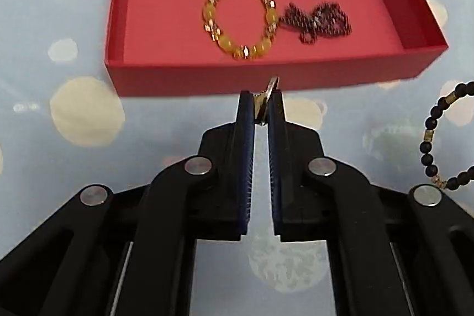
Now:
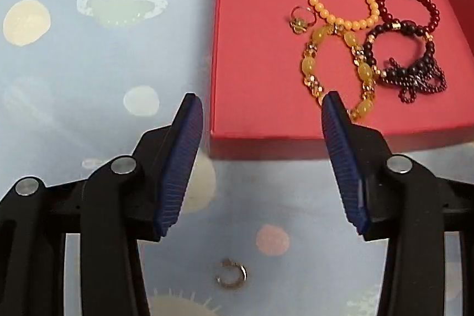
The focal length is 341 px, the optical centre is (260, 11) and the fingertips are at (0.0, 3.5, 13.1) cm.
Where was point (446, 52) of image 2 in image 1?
out of view
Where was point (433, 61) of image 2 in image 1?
[337, 7]
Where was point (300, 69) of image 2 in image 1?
[202, 15]
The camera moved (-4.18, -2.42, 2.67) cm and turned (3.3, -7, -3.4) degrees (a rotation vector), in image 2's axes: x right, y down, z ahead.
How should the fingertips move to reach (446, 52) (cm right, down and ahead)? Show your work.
Match in image 1: out of view, so can't triangulate
Depth ≈ 27.2 cm
Right of the camera ≈ 16.7 cm
Down from the camera ≈ 3.7 cm
From the fingertips = (right, down, depth) - fingertips = (16.7, 3.7, 27.2) - (0.0, 3.5, 13.1) = (16.7, 0.2, 14.1) cm
Between the fingers? no
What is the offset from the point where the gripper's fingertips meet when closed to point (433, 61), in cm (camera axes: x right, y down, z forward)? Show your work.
Match in image 1: (337, 7)
Lens distortion: too large to triangulate
Depth ≈ 24.9 cm
Right of the camera ≈ 14.1 cm
Down from the camera ≈ 4.1 cm
From the fingertips = (right, down, depth) - fingertips = (14.1, 4.1, 24.9) - (0.0, 3.5, 13.1) = (14.1, 0.6, 11.8) cm
Between the fingers? no
